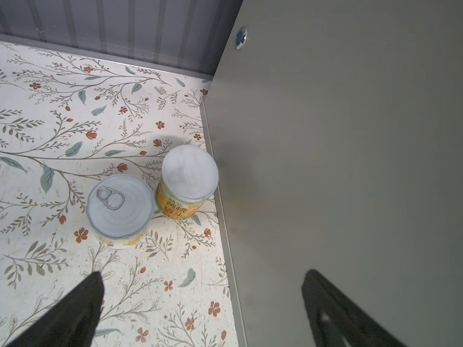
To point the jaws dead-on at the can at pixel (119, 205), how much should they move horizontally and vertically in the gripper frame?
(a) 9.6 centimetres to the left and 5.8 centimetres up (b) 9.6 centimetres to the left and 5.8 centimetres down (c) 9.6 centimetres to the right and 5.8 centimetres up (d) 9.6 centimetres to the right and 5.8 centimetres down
(b)
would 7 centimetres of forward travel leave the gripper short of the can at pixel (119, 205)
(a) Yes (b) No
(a)
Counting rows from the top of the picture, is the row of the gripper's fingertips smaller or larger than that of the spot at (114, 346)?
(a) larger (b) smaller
(b)
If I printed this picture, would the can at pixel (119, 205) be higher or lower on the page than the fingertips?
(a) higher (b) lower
(a)
